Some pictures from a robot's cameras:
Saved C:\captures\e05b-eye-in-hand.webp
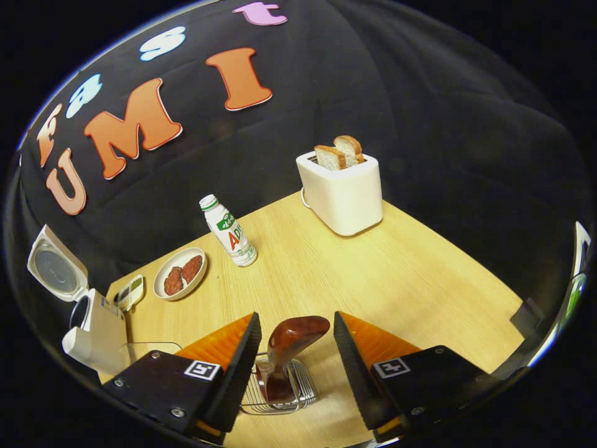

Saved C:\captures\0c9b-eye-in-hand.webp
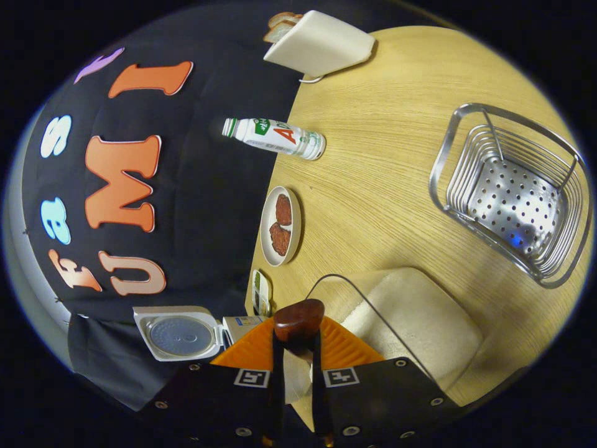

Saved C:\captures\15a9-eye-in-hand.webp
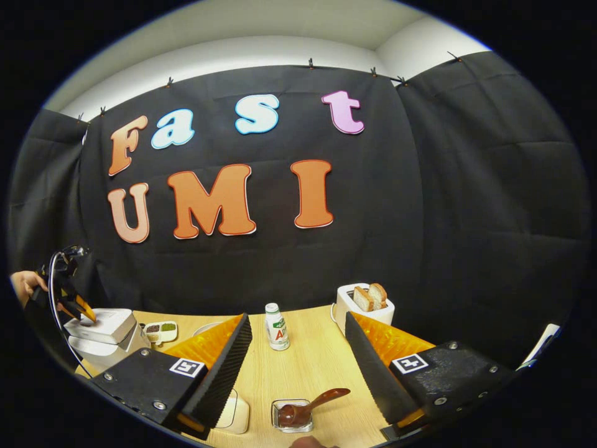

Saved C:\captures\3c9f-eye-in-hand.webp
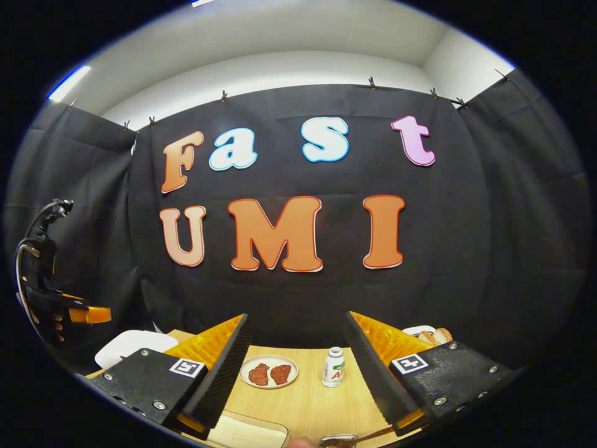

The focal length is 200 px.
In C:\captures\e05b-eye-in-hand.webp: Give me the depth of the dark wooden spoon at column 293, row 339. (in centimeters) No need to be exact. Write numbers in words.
Nine centimetres.

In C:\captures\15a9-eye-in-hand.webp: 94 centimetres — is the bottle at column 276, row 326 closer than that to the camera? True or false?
True.

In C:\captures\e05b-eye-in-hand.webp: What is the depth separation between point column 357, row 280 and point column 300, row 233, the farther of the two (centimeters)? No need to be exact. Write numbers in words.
Sixteen centimetres.

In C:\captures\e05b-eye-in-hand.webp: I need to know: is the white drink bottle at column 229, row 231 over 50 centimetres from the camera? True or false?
False.

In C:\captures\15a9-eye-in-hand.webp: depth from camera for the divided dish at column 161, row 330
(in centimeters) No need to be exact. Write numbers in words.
Fifty-four centimetres.

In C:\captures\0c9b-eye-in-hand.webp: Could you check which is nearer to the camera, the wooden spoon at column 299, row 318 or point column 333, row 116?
The wooden spoon at column 299, row 318.

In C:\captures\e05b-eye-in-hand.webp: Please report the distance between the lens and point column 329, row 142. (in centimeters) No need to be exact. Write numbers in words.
Sixty-eight centimetres.

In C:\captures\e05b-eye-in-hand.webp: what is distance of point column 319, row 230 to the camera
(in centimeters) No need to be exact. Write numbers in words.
Forty-seven centimetres.

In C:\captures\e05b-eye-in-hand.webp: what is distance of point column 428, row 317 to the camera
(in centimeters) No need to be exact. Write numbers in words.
Twenty-one centimetres.

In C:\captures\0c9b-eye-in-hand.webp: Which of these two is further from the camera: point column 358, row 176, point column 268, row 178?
Point column 268, row 178.

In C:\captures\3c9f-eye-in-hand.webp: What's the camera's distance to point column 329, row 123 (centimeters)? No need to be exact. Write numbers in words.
Seventy-three centimetres.

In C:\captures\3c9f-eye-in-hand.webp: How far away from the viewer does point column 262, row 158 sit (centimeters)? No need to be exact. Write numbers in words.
Seventy-four centimetres.

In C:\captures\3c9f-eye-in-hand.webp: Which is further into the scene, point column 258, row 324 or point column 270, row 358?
Point column 258, row 324.

